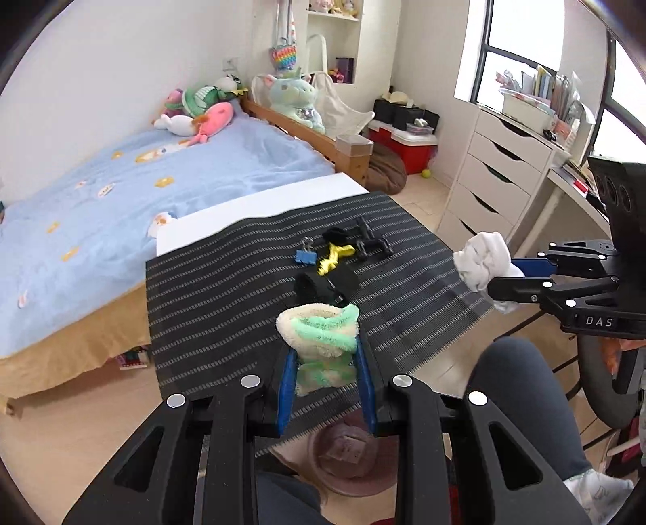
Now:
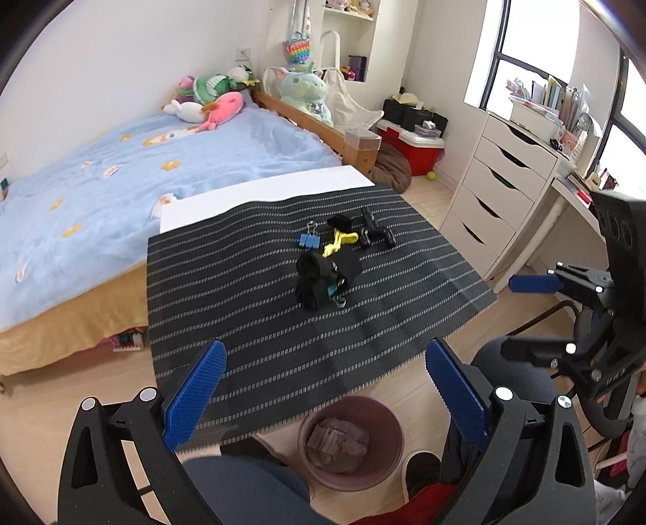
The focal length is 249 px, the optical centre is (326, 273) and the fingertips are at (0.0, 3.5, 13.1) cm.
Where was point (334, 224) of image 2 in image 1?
[329, 238]
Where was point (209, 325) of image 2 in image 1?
[211, 349]
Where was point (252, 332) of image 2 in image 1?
[255, 353]
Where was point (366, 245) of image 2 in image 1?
[363, 257]
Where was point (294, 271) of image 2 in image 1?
[291, 290]
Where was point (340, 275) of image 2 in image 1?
[337, 292]
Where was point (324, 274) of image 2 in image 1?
[321, 294]
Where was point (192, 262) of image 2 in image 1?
[190, 285]
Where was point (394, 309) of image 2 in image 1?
[394, 322]
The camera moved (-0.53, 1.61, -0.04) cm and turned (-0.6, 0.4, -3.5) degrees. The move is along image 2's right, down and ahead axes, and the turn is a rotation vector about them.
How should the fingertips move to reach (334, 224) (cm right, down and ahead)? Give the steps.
In image 1: (329, 238)
Lens distortion: small
Corrected for the turn = (329, 238) rotated by (0.6, -0.4, 3.5) degrees = (329, 236)
Parallax in y = 236 - 224 = 12 px
Pixels from centre = 236 - 273 = -37 px
Depth = (focal length · move down - pixels from centre · move ahead) / parallax = (249 · 1.61 - (-37) · (-0.04)) / 12 = (400.89 - 1.48) / 12 = 399.41 / 12 = 33.3 cm
Right of the camera = (x - centre x) · depth / focal length = (334 - 326) · 33.3 / 249 = 1.1 cm
Down from the camera = (y - centre y) · depth / focal length = (224 - 273) · 33.3 / 249 = -6.6 cm
Offset = (right, down, depth) - fingertips = (1.1, -6.6, 33.3) - (0.0, 3.5, 13.1) = (1.1, -10.1, 20.2) cm
Between the fingers? no
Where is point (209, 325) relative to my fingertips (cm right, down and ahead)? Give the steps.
In image 1: (211, 349)
Lens distortion: too large to triangulate
Estimated depth ≈ 23.4 cm
Right of the camera ≈ -12.1 cm
Down from the camera ≈ 5.4 cm
Offset = (right, down, depth) - fingertips = (-12.1, 5.4, 23.4) - (0.0, 3.5, 13.1) = (-12.1, 1.9, 10.3) cm
Between the fingers? no
